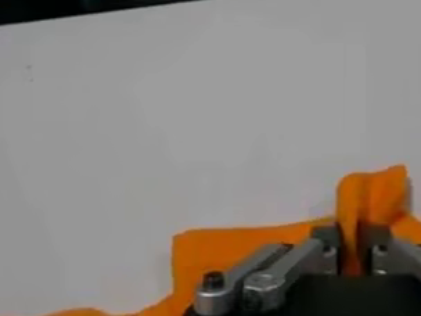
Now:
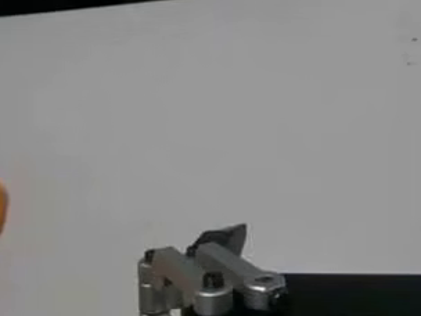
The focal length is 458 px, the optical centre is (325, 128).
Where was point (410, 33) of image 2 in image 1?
out of view
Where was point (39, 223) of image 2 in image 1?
out of view
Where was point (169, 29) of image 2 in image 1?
[93, 74]
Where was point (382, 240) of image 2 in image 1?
out of view
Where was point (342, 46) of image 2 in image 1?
[389, 116]
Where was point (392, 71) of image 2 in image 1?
out of view
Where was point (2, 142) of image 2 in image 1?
out of view
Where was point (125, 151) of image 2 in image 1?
out of view
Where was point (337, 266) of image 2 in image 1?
out of view
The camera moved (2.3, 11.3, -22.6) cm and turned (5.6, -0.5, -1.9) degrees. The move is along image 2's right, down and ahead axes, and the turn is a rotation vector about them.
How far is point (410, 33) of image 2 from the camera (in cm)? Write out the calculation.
Same point in image 1: out of view, so can't triangulate
Depth by eye ~ 50.9 cm
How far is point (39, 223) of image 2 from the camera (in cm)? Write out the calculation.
Same point in image 1: out of view, so can't triangulate
Depth by eye ~ 38.2 cm
